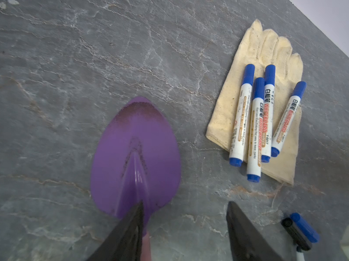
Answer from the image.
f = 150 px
<question>Forward gap along the tool axis between gripper tips and the purple trowel at (134, 144)?</question>
<answer>41 millimetres.</answer>
<question>Forward gap along the tool axis between gripper tips and the glove at (261, 44)?</question>
<answer>212 millimetres.</answer>
<question>The gripper should point straight at the purple trowel at (134, 144). How far must it move in each in-plane direction?</question>
<answer>37 millimetres to the left / 23 millimetres up.</answer>
<question>Say whether the arm needs to shift left or right to align with the glove at (261, 44).</question>
<answer>Right.</answer>
<question>Up or down from the gripper's aim in the wrist cam: how far to the glove at (261, 44)?</question>
<answer>94 millimetres up.</answer>
